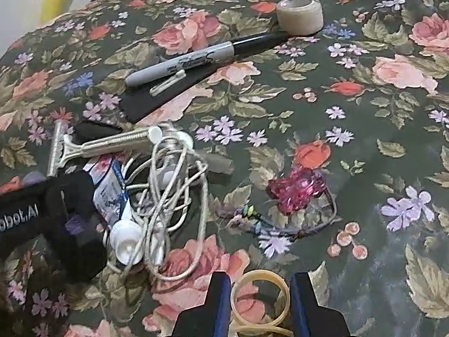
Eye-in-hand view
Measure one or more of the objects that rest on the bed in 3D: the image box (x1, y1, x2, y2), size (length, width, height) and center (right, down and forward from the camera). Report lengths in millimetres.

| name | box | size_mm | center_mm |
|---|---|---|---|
| white cable | [122, 124, 208, 283] | [75, 47, 20] | [-28, 15, 165] |

